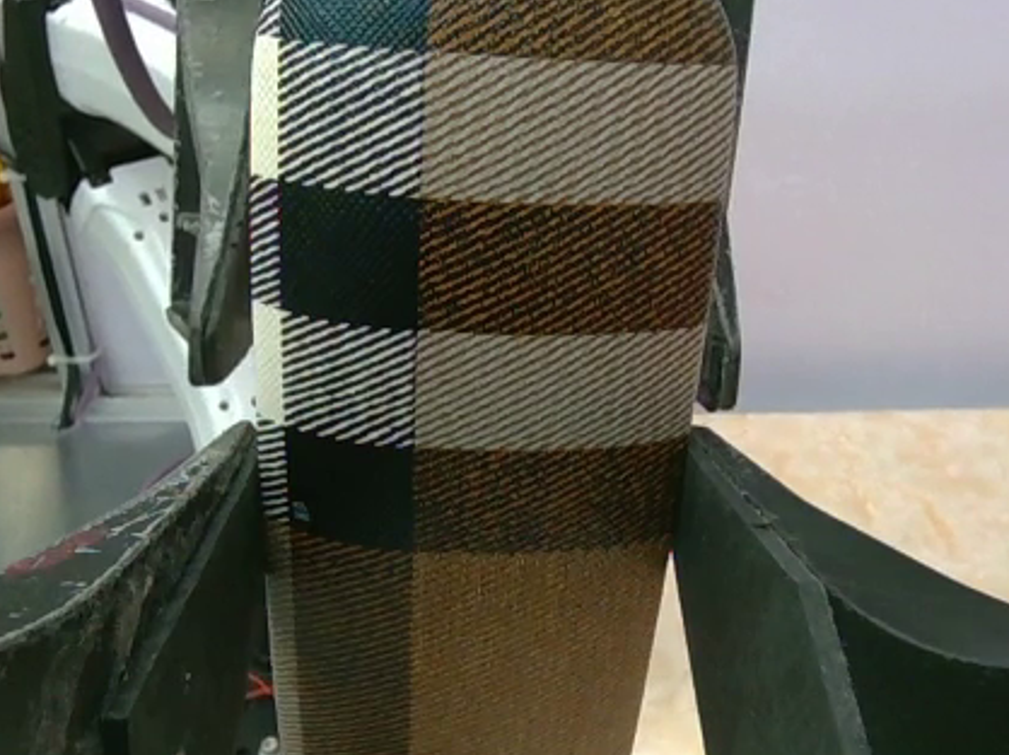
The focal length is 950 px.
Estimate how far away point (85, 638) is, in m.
0.075
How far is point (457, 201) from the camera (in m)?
0.110
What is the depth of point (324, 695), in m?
0.133
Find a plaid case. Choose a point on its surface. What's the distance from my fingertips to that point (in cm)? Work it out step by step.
Where the fingertips would meet: at (485, 445), depth ≈ 14.9 cm
Plaid case: at (496, 68), depth ≈ 10.6 cm
Forward = object depth − fingertip depth = 10.6 − 14.9 = -4.3 cm
Right of the fingertips ≈ 0.2 cm
Down from the fingertips ≈ -4.8 cm
Distance = √(forward² + right² + down²) = √((-4.3)² + 0.2² + (-4.8)²) = 6.4 cm
